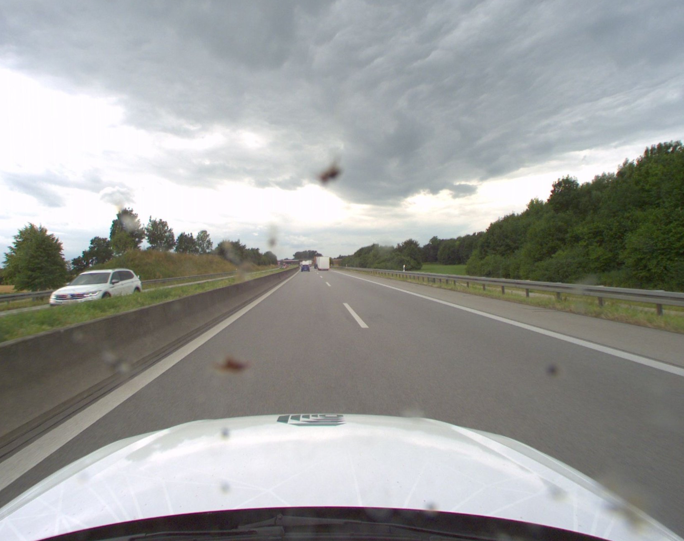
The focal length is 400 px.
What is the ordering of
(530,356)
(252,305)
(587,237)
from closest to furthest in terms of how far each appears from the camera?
(530,356), (252,305), (587,237)

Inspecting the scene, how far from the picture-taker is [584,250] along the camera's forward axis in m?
48.1

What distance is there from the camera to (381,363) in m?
6.22

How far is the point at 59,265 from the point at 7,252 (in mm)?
12596

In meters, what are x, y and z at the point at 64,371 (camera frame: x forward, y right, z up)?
(4.42, -3.24, -1.16)

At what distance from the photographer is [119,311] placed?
672 cm

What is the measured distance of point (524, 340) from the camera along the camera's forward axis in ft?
26.3

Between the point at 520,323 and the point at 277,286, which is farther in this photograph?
the point at 277,286

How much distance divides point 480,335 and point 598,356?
219 centimetres

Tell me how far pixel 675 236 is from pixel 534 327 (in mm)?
37257

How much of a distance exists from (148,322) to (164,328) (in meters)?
0.65

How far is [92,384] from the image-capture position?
15.6 ft

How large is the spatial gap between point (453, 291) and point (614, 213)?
3793 cm

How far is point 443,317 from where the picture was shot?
1145cm

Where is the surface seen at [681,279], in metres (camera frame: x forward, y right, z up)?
(36.68, 27.97, -0.66)

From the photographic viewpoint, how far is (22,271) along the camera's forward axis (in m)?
37.6

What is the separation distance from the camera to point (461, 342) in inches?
307

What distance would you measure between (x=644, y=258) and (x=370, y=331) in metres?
40.4

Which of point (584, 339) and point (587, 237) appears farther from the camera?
point (587, 237)

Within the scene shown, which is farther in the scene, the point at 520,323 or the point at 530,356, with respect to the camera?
the point at 520,323

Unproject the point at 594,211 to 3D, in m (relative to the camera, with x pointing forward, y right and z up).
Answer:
(60.82, 35.24, 8.35)

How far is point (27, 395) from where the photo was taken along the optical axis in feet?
12.5

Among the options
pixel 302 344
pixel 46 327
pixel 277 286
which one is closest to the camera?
pixel 46 327
